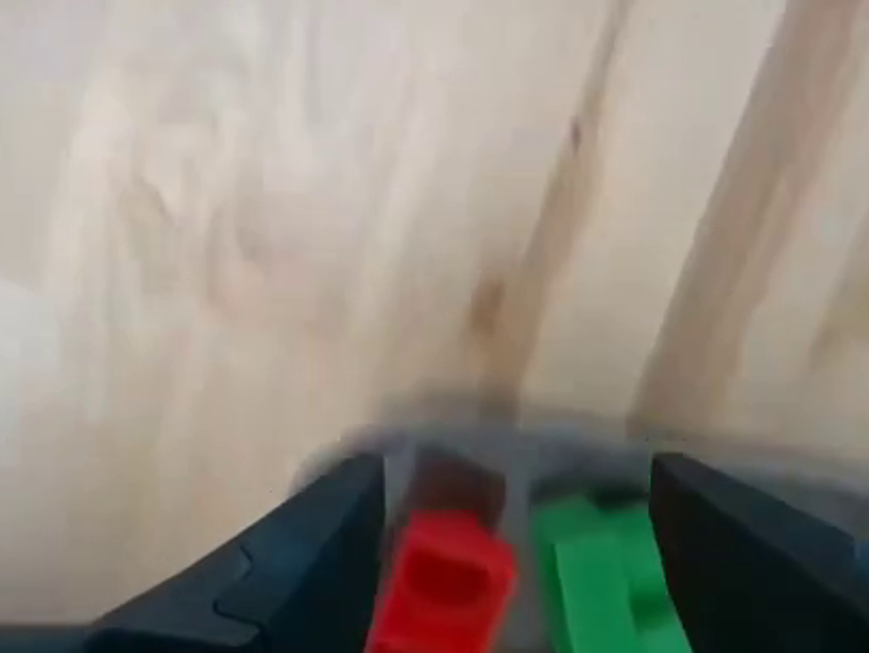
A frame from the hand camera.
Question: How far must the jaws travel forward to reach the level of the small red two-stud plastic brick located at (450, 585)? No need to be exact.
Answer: around 6 cm

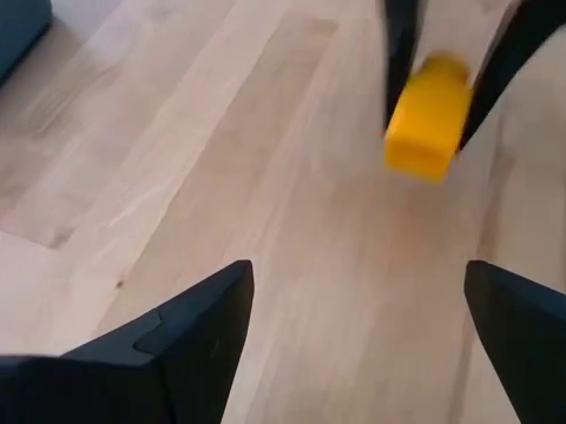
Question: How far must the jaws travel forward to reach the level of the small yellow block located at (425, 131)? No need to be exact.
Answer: around 7 cm

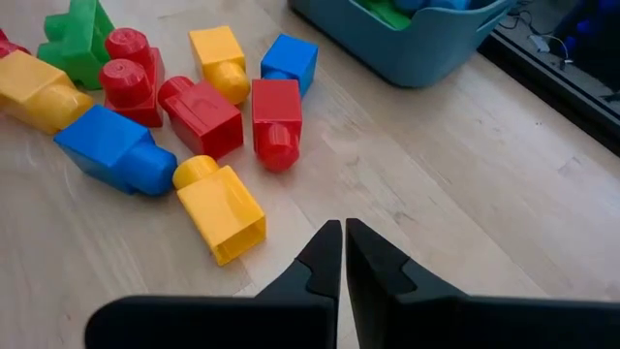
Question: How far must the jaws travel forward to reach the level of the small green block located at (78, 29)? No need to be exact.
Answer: around 14 cm

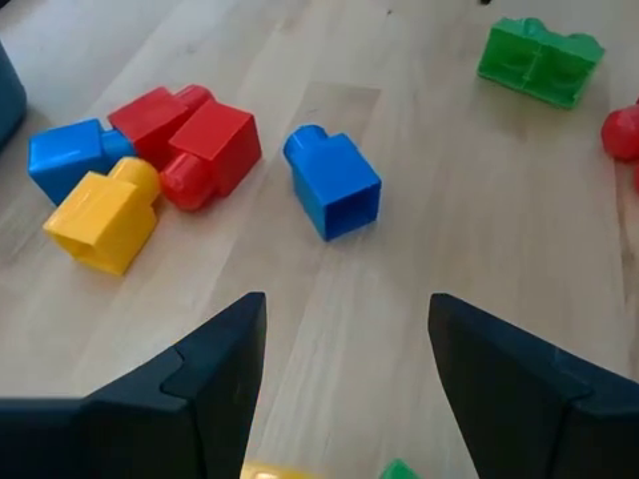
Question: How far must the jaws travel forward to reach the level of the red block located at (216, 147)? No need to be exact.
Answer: around 13 cm

